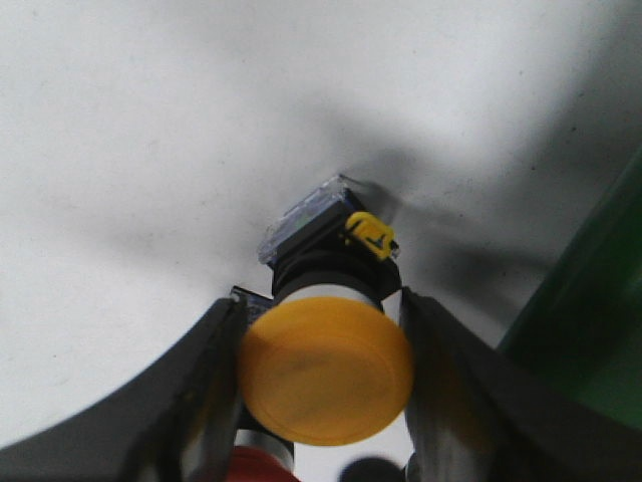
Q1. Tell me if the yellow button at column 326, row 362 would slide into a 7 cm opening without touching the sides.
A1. yes

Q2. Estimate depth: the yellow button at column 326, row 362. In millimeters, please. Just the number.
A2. 104

